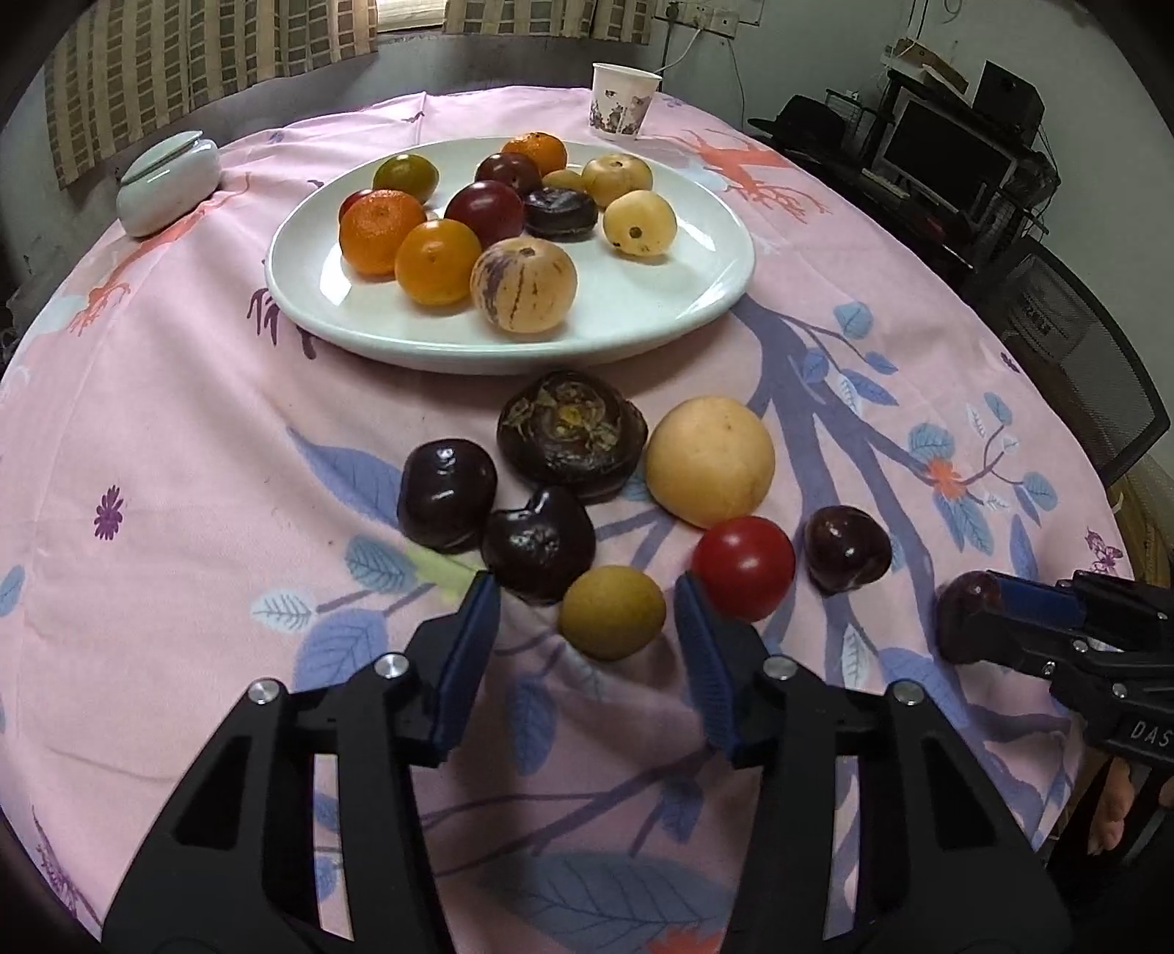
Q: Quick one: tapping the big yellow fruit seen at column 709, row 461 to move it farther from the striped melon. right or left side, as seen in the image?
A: left
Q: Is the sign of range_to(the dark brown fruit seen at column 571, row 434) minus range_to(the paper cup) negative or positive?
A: negative
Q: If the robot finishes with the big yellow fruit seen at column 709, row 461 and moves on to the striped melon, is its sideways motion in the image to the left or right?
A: left
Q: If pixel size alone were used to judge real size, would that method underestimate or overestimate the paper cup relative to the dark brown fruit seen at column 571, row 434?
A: underestimate
